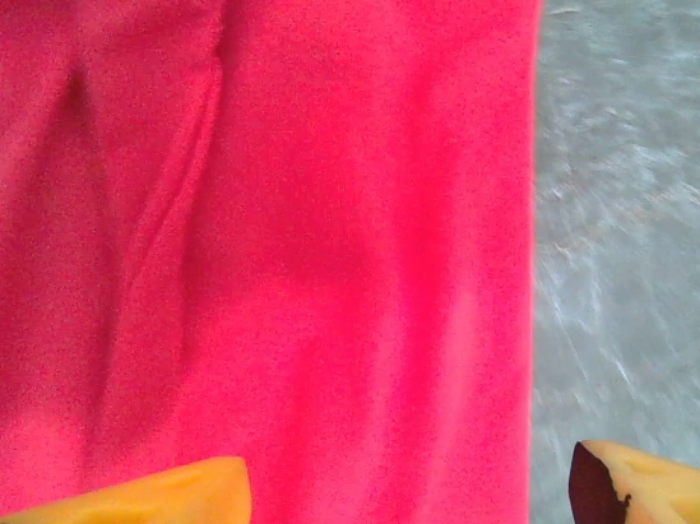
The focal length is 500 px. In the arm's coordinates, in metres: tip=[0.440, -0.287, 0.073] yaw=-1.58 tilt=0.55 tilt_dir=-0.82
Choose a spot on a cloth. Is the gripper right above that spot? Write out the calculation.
Cloth: at (268, 179)
Going straight down, the gripper lands at: (345, 403)
Offset right in the image ≈ -0.018 m
Offset up in the image ≈ 0.058 m
Image right, in the arm's axes = (cos(yaw), sin(yaw)) = (cos(-1.58), sin(-1.58)) = (-0.009, -1.000)
Image up, in the arm's axes = (-sin(yaw), cos(yaw)) = (1.000, -0.009)
Move = offset right × image right + offset up × image up = -0.018 × (-0.009, -1.000) + 0.058 × (1.000, -0.009) = (0.058, 0.017) m
Target = tip + move = (0.440, -0.287) + (0.058, 0.017) = (0.498, -0.270) m
Length of the move = √(0.058² + 0.017²) = 0.060 m
Lined up (within 0.02 m)? 0.060 ≥ 0.02, so no
